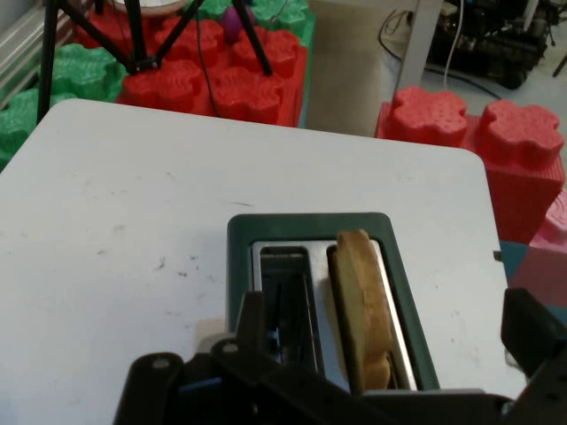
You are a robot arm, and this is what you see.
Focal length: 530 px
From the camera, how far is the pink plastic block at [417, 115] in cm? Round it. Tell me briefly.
87 centimetres or so.
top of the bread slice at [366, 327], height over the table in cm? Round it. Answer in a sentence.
Its top is 22 centimetres up.
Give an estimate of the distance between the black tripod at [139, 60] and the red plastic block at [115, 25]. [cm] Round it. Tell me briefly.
Looks like 16 centimetres.
